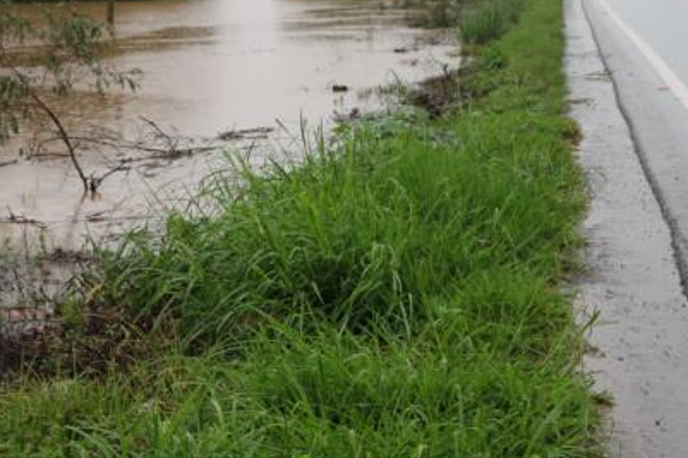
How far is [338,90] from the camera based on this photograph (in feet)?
50.0

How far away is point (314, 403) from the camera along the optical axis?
11.8ft

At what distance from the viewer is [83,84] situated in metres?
17.3

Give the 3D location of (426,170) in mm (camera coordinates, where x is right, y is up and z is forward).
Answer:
(426, 304, 6060)

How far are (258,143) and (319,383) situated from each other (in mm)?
7440

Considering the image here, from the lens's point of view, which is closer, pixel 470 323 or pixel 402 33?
pixel 470 323

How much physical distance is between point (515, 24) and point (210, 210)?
1494 cm

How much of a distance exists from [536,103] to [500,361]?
682cm

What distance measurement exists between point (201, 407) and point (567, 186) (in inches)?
148

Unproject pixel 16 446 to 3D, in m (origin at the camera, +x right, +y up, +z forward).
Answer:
(-1.03, -0.68, 3.61)

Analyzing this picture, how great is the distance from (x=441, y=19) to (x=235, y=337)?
2413 centimetres

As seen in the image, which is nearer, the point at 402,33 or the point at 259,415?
the point at 259,415

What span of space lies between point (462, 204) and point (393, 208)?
34 cm

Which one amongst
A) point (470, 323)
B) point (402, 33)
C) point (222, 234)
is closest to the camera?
point (470, 323)

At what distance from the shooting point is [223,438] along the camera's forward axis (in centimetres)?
321

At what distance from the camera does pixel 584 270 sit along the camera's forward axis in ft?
17.6

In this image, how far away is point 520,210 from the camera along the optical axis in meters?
5.80

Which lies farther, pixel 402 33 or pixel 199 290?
pixel 402 33

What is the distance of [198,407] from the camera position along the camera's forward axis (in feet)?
11.8

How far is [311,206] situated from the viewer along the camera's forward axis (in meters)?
5.11

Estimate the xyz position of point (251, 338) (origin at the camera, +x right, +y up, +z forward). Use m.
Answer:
(-0.35, -0.41, 4.40)

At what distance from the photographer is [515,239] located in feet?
18.3

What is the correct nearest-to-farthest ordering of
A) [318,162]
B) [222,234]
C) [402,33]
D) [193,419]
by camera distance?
[193,419], [222,234], [318,162], [402,33]
